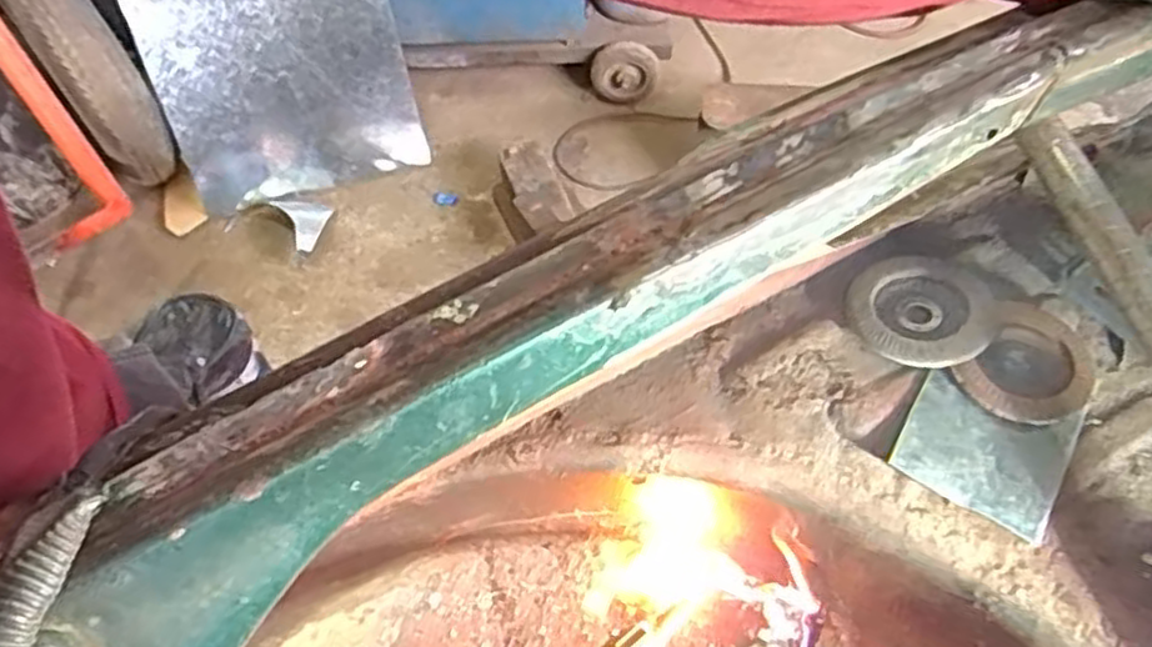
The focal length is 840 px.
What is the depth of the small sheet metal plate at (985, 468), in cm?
48.7
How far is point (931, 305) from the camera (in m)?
0.515
